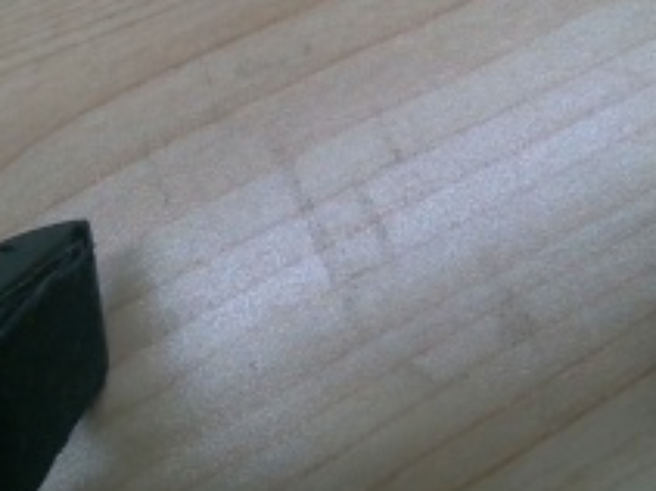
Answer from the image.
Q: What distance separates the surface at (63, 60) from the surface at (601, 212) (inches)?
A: ~3.6 inches.
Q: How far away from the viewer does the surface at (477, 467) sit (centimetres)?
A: ~9.8 centimetres.
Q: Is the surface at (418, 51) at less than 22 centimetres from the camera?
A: Yes.
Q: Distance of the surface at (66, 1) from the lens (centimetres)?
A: ~11.6 centimetres.
